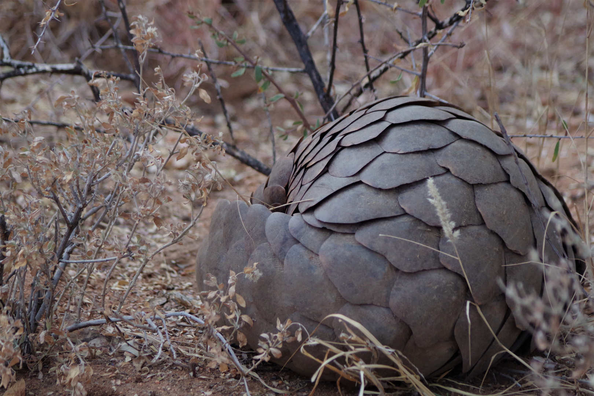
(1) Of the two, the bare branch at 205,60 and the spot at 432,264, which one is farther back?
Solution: The bare branch at 205,60
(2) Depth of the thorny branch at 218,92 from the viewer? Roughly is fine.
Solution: 94 centimetres
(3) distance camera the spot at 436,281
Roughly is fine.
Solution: 57 centimetres
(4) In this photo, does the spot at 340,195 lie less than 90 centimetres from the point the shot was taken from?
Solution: Yes
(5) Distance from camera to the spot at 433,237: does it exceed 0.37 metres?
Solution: Yes
